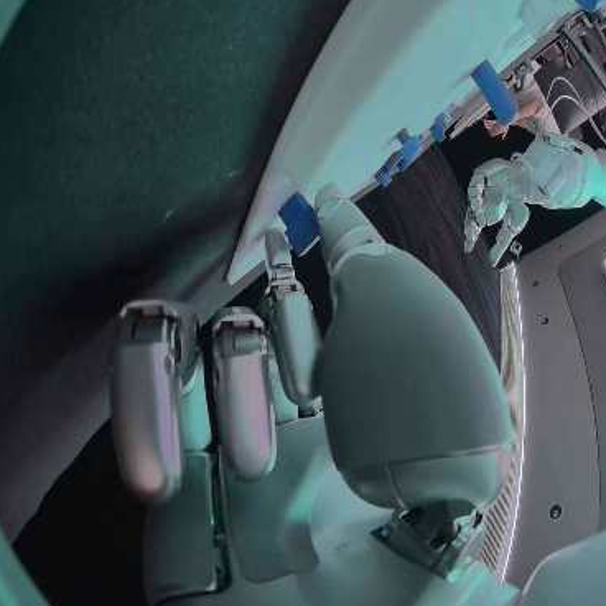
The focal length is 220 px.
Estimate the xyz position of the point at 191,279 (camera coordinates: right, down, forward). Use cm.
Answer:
(-6.9, -1.1, 12.9)

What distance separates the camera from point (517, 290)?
1.664 meters

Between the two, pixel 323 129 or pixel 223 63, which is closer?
pixel 223 63

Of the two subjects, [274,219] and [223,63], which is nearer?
[223,63]

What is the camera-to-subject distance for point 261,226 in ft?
0.432

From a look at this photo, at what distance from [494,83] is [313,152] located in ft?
0.413

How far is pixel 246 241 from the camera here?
0.136 meters

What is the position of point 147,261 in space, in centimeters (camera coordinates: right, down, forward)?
(-6.2, -1.2, 7.7)

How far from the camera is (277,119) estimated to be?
68mm

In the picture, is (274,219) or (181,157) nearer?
(181,157)

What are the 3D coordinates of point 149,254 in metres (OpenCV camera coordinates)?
(-0.060, -0.014, 0.074)

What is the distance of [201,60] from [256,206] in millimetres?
79

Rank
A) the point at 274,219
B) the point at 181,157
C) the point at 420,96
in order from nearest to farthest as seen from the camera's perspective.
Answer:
the point at 181,157 → the point at 420,96 → the point at 274,219

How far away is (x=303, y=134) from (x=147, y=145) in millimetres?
52

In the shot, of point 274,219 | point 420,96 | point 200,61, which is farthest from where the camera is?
point 274,219

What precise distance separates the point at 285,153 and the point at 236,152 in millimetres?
22

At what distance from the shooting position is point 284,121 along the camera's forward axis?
0.072m

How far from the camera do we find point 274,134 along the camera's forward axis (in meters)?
0.074

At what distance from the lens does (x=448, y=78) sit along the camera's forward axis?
0.235 feet

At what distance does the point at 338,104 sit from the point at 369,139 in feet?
0.129

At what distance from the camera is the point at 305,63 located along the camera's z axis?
0.051 metres

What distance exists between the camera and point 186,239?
0.090 meters
